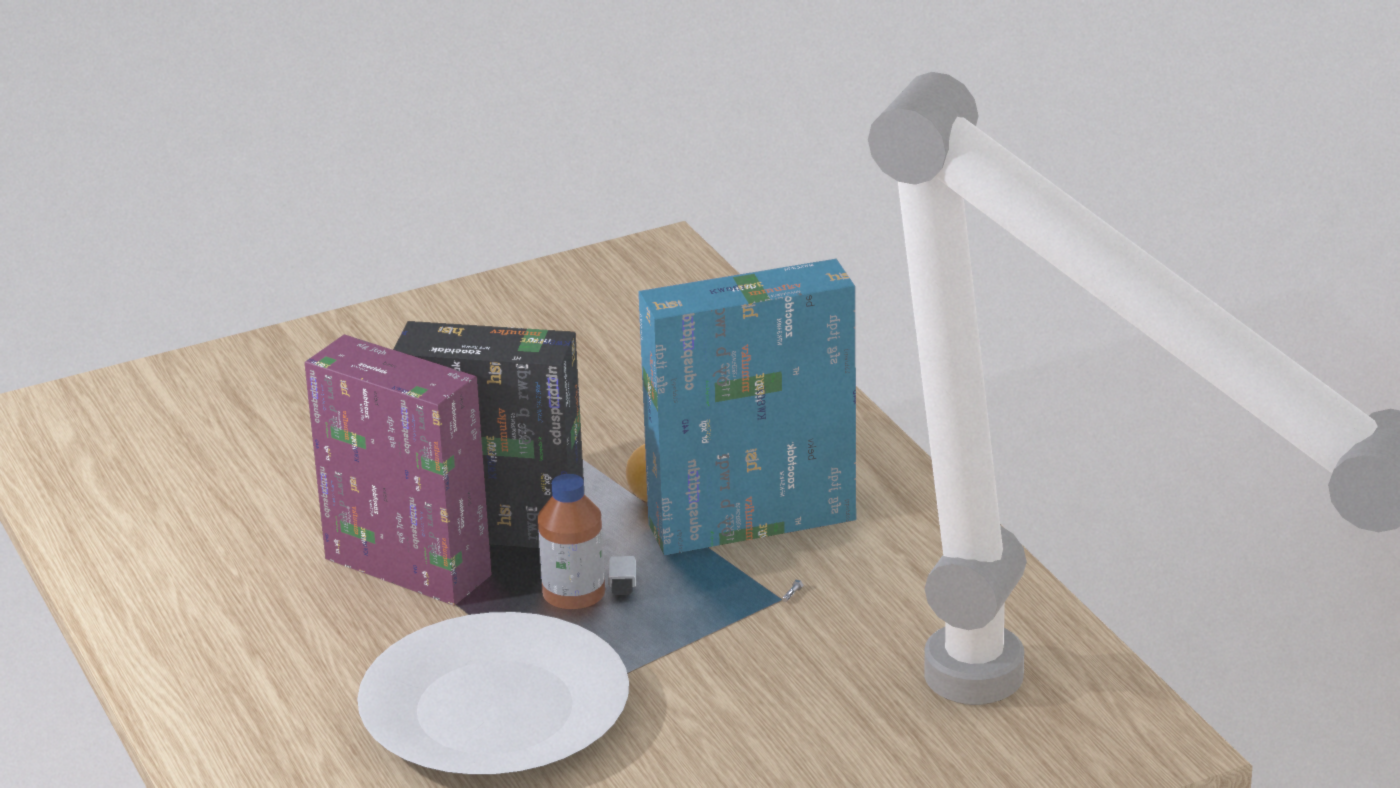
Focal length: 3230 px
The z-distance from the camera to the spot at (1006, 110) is 5.41 m.
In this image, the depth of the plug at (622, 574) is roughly 3.09 m.
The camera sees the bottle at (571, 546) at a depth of 3.03 m.
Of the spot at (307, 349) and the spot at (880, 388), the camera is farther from the spot at (880, 388).
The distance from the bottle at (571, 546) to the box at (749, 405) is 0.22 m.
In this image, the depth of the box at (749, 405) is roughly 3.08 m.
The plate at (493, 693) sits 2.95 m from the camera.
